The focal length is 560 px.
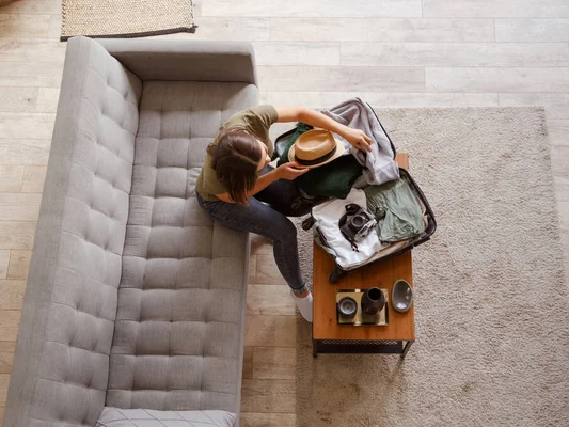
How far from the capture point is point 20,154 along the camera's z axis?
3021 millimetres

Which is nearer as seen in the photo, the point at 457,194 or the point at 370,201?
the point at 370,201

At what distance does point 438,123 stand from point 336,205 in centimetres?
101

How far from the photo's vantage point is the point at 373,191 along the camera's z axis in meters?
2.33

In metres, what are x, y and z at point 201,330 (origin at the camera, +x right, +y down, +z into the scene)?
(-0.33, 0.46, 2.23)

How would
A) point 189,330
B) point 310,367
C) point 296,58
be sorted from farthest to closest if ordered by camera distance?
point 296,58 > point 310,367 > point 189,330

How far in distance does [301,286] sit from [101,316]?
84 centimetres

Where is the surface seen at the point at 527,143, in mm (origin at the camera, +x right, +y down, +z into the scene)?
(1284, -369, 2961)

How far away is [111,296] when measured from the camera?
2.26 m

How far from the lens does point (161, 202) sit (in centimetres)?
246

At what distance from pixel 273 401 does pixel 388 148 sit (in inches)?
49.5

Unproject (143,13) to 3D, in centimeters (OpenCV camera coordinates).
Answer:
(-81, -115, 326)

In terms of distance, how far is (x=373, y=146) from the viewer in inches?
91.6

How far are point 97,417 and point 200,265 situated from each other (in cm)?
69

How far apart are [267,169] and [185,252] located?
504mm

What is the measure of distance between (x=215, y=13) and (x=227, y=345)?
1984mm

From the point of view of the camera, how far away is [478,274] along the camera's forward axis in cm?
274

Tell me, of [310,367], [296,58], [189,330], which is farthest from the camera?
[296,58]

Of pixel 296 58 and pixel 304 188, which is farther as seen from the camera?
pixel 296 58

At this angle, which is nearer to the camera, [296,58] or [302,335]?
[302,335]

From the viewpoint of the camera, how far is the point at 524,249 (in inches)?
109

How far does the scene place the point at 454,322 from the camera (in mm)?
2672

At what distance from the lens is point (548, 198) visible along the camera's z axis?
9.39ft
